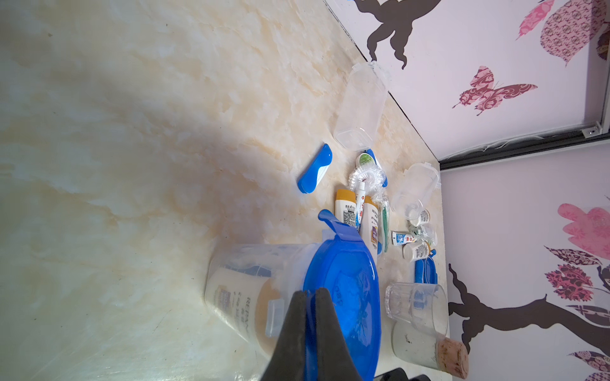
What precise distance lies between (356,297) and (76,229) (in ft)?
0.676

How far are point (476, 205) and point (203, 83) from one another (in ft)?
3.088

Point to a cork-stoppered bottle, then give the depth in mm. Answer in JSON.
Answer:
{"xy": [429, 350], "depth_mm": 377}

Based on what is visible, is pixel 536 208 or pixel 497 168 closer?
pixel 536 208

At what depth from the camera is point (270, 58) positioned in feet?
1.029

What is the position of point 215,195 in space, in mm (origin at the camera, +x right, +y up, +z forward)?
(-99, -13, 230)

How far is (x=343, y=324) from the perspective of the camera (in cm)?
12.3

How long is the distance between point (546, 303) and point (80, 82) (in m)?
1.023

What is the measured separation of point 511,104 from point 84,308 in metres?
0.964

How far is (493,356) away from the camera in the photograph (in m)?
0.630

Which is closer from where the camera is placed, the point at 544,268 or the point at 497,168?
the point at 544,268

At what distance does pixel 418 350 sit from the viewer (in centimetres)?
38.6

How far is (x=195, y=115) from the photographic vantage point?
0.228 m

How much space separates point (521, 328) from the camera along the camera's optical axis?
1.999ft

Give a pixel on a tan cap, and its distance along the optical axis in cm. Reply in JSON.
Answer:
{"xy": [264, 319], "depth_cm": 13.0}

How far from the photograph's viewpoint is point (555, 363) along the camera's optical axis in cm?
54.9

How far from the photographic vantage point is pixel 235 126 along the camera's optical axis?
25.8 cm

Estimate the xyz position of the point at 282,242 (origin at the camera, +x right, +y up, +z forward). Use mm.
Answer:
(-33, -74, 279)

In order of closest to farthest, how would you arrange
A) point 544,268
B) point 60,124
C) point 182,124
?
1. point 60,124
2. point 182,124
3. point 544,268
